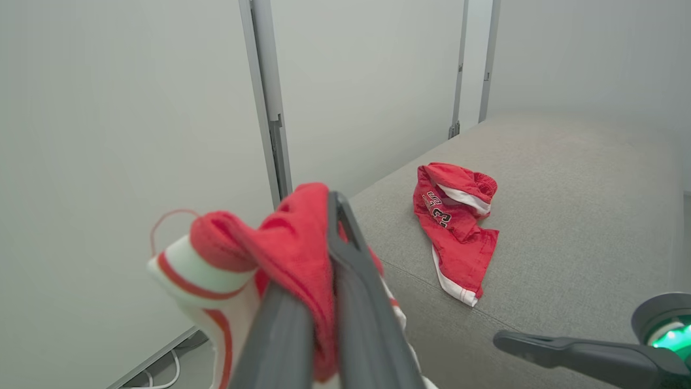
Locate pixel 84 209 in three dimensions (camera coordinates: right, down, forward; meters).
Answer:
(-0.437, 0.026, 0.506)

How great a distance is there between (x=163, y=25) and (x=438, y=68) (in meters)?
1.09

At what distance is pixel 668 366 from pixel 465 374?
1.170 feet

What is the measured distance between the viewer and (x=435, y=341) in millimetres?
468

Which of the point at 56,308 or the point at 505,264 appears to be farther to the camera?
the point at 56,308

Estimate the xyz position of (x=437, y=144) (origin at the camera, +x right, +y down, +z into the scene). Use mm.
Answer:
(439, -241, 1525)

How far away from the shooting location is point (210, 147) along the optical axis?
0.66m

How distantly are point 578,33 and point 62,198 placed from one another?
1.50 m

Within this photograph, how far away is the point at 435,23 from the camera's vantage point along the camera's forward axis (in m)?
1.19

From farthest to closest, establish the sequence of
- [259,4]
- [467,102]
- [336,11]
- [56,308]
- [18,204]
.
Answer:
[467,102]
[336,11]
[259,4]
[56,308]
[18,204]

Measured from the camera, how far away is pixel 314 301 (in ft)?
0.22

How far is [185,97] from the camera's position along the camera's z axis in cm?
58.4

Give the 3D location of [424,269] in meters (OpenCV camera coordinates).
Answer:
(0.120, 0.113, 0.492)

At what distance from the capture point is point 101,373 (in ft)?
1.97

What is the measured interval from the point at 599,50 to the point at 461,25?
0.53m

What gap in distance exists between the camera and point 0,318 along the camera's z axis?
0.45m

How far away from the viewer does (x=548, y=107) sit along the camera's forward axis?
123.1cm

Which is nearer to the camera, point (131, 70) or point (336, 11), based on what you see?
point (131, 70)

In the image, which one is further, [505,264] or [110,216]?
[110,216]

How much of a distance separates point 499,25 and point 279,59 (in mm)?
988

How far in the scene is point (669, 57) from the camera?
94.0cm

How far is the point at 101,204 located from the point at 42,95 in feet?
0.63

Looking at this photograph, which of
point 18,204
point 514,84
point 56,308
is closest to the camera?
point 18,204
